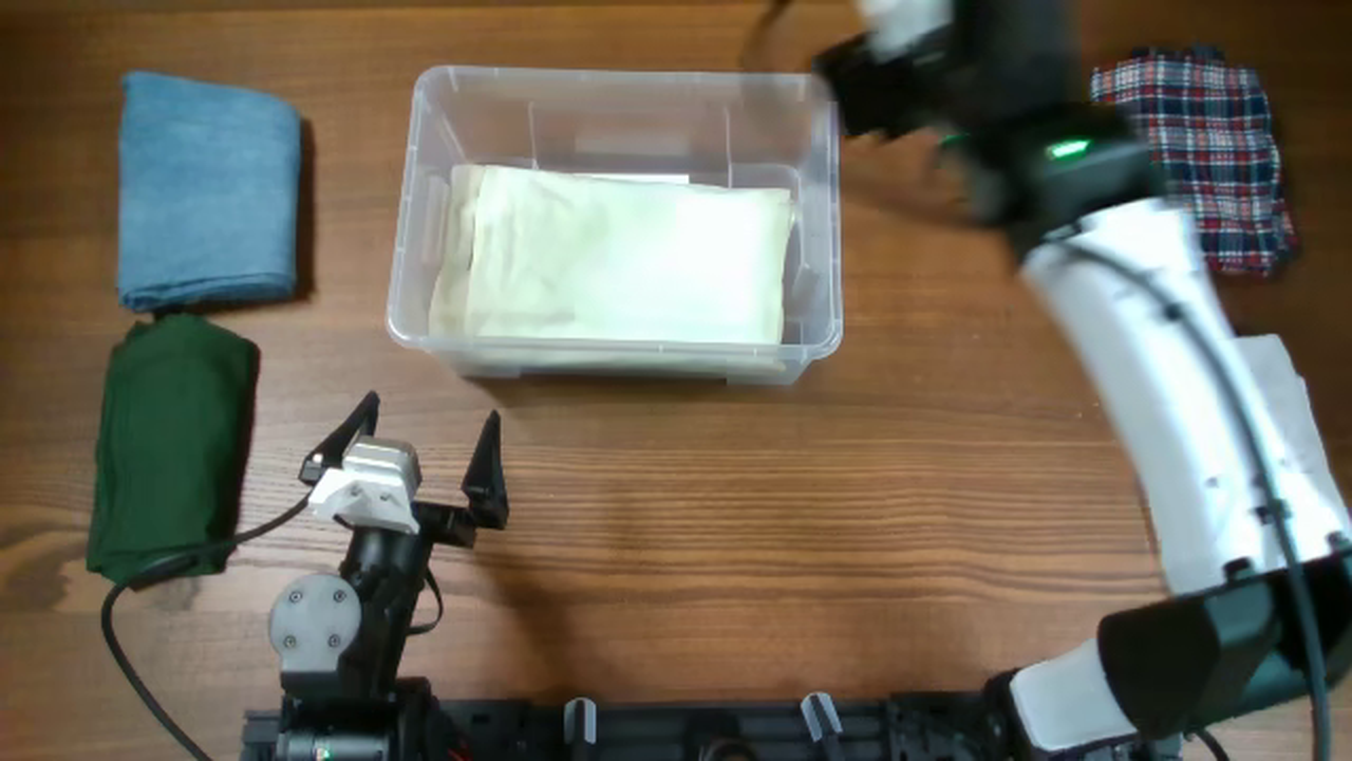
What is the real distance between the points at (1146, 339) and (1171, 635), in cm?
13.2
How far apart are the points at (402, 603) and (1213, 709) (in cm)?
49.4
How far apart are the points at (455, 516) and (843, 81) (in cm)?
39.8
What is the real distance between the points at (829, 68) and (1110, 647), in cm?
38.4
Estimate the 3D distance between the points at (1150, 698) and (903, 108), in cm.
37.8
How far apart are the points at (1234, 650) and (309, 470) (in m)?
0.577
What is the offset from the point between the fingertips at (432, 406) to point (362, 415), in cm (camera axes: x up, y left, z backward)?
-0.6, 5.0, 1.2
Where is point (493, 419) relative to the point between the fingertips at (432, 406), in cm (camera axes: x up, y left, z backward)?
-0.9, -5.0, 1.5
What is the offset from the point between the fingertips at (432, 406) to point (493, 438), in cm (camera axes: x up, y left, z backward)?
-2.3, -5.1, 1.7
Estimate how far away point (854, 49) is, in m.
0.618
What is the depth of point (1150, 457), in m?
0.447
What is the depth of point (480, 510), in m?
0.700
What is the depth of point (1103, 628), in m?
0.487
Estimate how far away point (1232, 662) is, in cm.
39.9
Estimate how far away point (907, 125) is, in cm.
63.7
